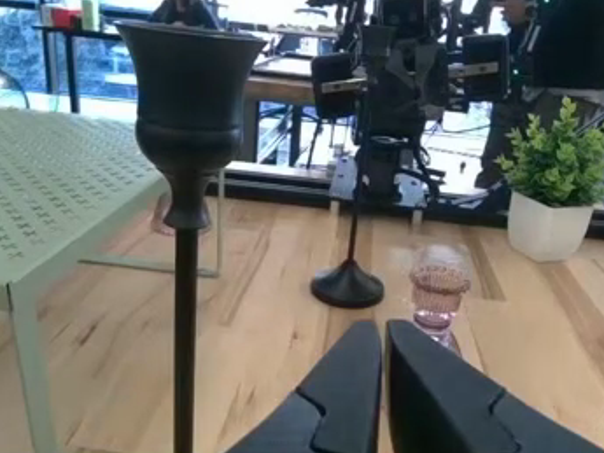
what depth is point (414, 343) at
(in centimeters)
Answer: ~9.1 centimetres
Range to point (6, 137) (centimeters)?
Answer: ~42.7 centimetres
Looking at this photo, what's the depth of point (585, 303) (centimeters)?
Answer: ~55.6 centimetres
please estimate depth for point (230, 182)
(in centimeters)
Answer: ~79.0 centimetres
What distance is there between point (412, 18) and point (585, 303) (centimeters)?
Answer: ~33.4 centimetres
